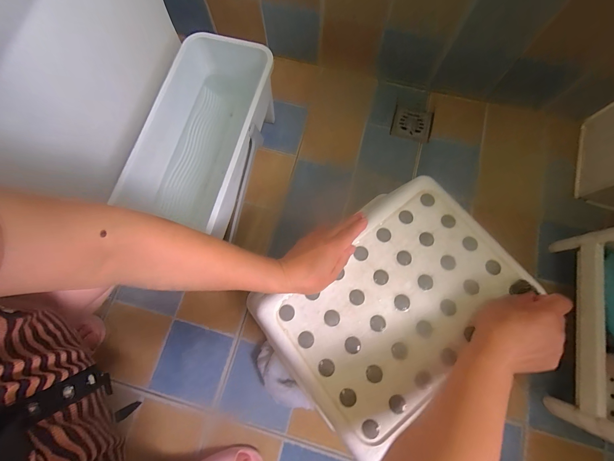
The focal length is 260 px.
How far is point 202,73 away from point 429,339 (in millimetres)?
670

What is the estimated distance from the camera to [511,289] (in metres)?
0.339

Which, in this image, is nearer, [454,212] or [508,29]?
[454,212]

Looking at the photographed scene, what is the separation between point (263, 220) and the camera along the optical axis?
649 millimetres

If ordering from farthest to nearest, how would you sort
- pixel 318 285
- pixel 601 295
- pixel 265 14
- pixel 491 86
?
1. pixel 265 14
2. pixel 491 86
3. pixel 601 295
4. pixel 318 285

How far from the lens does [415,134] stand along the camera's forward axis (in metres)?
0.671

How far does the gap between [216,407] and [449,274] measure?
0.521m

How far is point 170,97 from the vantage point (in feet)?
1.615

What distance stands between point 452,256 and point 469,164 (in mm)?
408

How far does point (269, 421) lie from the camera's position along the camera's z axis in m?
0.521

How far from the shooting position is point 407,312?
1.122ft

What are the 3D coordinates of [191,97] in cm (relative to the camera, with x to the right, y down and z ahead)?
(-24.7, -28.3, 55.1)

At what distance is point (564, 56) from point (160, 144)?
0.830 meters

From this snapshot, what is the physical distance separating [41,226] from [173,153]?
0.360 meters

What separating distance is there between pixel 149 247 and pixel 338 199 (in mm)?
494

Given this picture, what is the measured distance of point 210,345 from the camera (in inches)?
22.13

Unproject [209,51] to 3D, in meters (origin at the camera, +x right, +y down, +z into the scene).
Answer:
(-0.206, -0.377, 0.545)

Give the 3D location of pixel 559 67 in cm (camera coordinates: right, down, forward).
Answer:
(53.8, -34.7, 54.9)

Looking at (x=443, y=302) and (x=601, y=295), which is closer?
(x=443, y=302)

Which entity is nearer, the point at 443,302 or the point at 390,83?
the point at 443,302

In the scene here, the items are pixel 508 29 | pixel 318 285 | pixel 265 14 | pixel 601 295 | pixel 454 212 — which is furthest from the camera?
pixel 265 14

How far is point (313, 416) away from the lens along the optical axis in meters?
0.538

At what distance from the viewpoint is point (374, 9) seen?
1.872 ft
